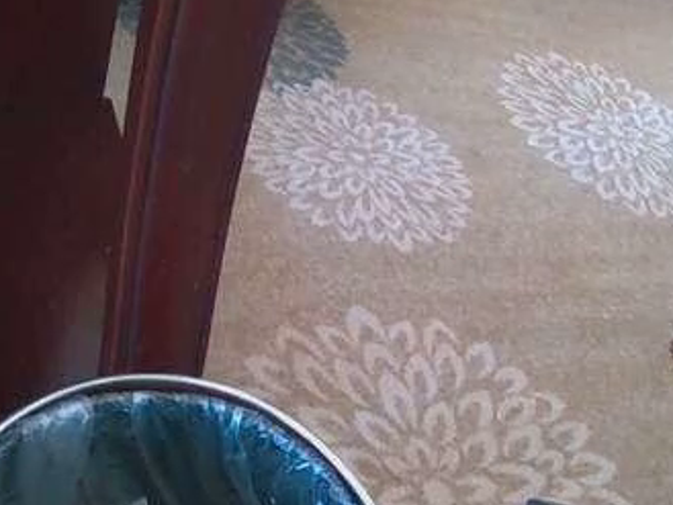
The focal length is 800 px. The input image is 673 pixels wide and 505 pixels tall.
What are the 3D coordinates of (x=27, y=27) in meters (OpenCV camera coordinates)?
(-0.288, -0.208, 0.752)

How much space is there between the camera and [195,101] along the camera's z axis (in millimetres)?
451

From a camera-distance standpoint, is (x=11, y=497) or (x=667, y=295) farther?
(x=667, y=295)

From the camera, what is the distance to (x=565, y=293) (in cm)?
104.5

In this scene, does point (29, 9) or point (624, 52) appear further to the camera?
point (624, 52)

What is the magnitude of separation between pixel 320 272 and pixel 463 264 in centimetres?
20.2

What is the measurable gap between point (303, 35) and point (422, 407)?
0.68 meters

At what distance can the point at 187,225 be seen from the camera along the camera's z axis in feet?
1.64

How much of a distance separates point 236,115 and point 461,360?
0.51m

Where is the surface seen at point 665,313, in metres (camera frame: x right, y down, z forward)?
(0.443, 0.085, 1.094)

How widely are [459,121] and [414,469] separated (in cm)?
63.7

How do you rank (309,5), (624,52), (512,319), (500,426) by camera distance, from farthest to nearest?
(624,52), (309,5), (512,319), (500,426)

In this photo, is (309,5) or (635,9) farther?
(635,9)

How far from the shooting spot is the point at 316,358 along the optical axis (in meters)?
0.82

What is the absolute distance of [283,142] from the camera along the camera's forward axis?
1061 mm

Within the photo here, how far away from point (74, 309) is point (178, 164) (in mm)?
280

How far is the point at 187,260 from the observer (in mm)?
516

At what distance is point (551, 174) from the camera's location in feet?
4.04

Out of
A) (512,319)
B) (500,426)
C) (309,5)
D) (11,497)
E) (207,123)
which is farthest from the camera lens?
(309,5)

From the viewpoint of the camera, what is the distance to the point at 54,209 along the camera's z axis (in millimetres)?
761

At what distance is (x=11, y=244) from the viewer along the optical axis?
28.23 inches

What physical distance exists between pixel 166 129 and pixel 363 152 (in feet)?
2.19

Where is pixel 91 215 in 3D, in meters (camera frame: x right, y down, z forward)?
(-0.238, -0.035, 0.773)
